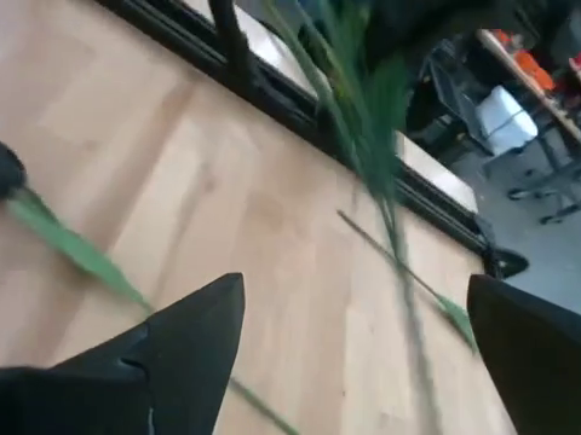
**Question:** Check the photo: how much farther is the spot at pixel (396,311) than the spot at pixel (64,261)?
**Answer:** Just about 18.0 cm.

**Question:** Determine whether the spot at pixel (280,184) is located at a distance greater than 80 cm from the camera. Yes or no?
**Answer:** No

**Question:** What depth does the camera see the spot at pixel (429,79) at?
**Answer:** Depth: 215.3 cm.

